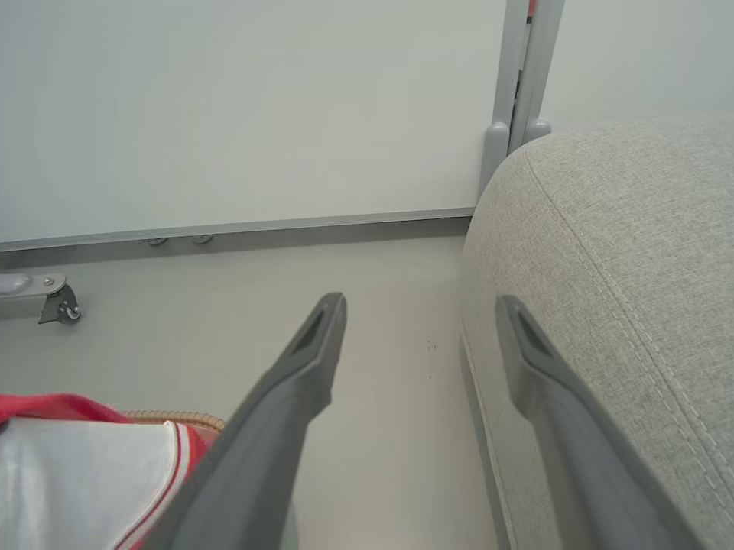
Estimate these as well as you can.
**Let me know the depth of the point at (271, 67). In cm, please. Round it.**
Depth: 57 centimetres.

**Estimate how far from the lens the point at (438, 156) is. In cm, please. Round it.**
I'd say 64 centimetres.

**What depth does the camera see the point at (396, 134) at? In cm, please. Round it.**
Somewhere near 62 centimetres.

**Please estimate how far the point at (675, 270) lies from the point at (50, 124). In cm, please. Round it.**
Estimated: 82 centimetres.

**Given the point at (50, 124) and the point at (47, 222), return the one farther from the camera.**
It's the point at (47, 222).

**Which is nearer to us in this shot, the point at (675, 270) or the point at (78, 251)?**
I'd say the point at (675, 270).

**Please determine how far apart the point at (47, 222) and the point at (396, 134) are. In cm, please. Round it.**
Roughly 67 centimetres in a straight line.

